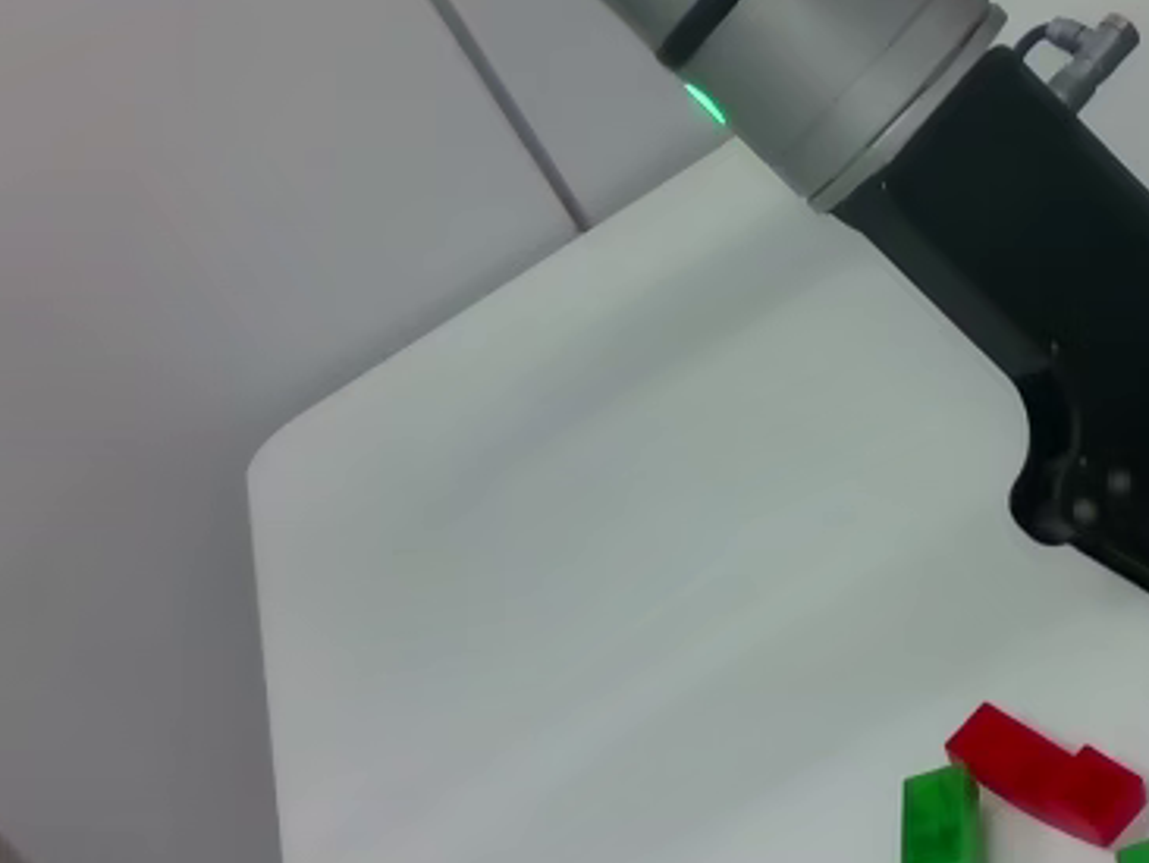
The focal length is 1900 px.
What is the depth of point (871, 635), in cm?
51.5
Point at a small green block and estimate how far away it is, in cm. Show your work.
Location: (943, 858)
Opposite edges: (902, 837), (980, 831)
Apparent span = √((980 - 902)² + (837 - 831)²) = 78 px
Actual span ≈ 1.8 cm
Depth = focal length × actual span / apparent span = 1900 × 1.8 / 78 = 43.8 cm
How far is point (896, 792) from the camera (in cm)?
46.3
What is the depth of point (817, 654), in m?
0.520
